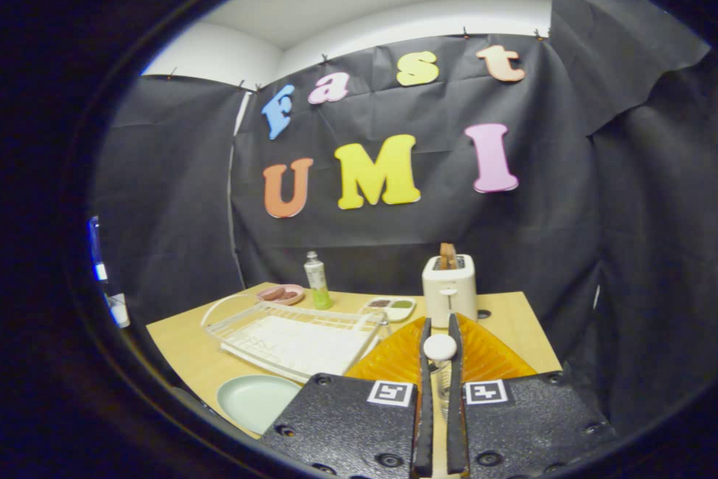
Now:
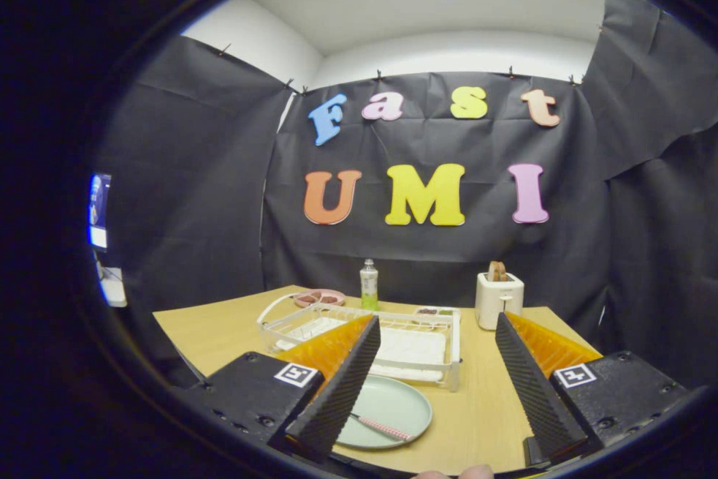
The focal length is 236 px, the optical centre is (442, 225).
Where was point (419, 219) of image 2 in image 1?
[372, 200]
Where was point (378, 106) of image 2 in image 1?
[324, 89]
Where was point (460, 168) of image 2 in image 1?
[410, 138]
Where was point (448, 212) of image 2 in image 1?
[401, 188]
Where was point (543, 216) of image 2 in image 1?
[512, 182]
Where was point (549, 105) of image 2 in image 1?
[511, 60]
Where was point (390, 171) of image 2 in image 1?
[338, 153]
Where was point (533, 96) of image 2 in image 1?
[491, 52]
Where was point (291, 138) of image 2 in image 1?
[248, 137]
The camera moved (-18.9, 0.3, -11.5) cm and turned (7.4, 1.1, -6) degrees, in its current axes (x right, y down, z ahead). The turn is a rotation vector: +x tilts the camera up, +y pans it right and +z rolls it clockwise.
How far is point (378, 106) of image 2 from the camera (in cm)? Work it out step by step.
Same point in image 1: (324, 89)
Lens distortion: too large to triangulate
Estimated depth ≈ 107.1 cm
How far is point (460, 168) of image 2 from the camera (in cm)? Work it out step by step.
Same point in image 1: (410, 138)
Lens distortion: too large to triangulate
Estimated depth ≈ 102.6 cm
